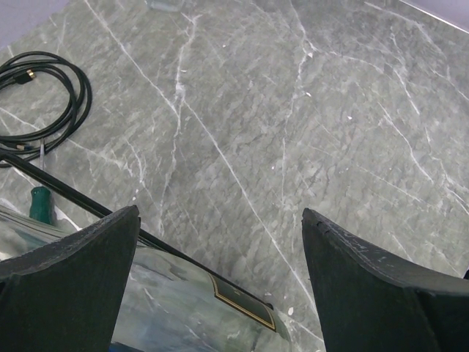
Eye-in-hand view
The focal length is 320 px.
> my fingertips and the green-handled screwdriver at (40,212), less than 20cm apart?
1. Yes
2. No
2
